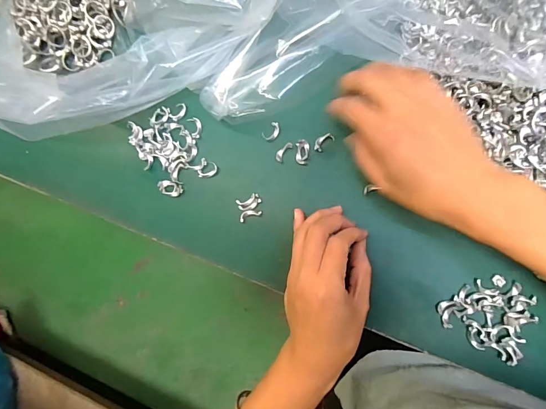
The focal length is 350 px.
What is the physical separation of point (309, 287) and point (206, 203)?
0.128 m

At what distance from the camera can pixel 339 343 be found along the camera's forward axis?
0.270m

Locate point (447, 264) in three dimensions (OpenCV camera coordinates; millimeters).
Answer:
(147, 50, 295)

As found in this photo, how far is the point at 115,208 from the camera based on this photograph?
345 millimetres

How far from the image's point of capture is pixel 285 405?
0.285 meters

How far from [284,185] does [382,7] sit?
17.3 centimetres

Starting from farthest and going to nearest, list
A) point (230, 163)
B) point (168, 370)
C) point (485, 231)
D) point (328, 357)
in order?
point (168, 370), point (230, 163), point (328, 357), point (485, 231)

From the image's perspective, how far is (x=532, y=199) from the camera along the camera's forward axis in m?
0.217

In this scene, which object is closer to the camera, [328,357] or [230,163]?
[328,357]

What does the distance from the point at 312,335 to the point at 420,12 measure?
28.3cm

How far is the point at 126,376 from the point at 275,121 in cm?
111.3

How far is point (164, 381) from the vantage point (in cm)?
107.0

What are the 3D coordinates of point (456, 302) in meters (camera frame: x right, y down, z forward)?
(0.151, 0.080, 0.289)

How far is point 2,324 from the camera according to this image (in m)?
1.097

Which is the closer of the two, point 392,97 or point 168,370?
point 392,97

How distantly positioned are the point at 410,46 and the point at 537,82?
0.101 metres

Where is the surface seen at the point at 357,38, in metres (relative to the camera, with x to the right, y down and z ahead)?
(0.072, -0.141, 0.299)

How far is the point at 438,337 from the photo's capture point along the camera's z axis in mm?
291

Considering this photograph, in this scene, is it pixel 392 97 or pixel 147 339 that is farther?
pixel 147 339

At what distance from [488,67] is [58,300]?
127.1cm

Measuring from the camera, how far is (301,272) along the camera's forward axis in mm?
271

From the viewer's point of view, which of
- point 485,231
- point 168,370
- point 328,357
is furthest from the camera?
point 168,370

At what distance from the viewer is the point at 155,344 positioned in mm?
1057
